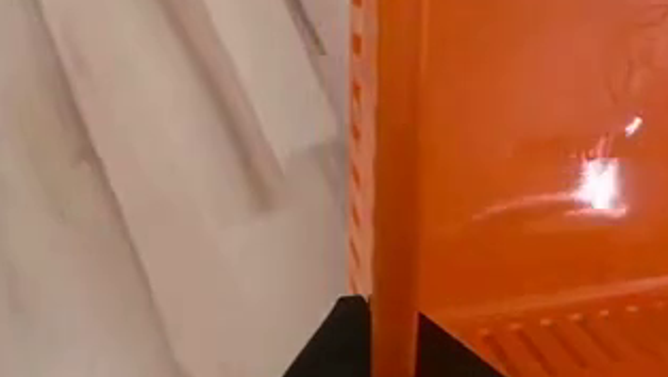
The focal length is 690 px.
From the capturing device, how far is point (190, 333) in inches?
14.89

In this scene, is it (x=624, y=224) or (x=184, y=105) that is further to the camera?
(x=184, y=105)

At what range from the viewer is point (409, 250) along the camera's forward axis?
80 millimetres

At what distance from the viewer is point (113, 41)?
1.366 ft

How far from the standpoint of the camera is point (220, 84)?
0.413m

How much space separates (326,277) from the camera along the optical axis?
1.276 feet

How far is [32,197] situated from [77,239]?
3.7 cm

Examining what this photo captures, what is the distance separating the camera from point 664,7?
204 millimetres

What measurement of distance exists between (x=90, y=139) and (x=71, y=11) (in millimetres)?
83

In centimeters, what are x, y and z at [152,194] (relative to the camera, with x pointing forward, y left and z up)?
(39.5, 10.5, -0.4)

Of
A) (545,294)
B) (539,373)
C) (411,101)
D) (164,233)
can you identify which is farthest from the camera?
(164,233)

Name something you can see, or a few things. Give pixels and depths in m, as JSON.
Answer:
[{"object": "orange basket", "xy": [660, 137], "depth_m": 0.214}]

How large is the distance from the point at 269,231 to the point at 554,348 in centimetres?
21.8

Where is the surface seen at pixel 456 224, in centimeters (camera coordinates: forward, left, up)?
(20.4, -3.6, -1.1)

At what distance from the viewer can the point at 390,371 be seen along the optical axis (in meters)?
0.083

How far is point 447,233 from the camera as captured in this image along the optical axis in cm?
20.4

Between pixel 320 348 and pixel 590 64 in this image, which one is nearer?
pixel 320 348
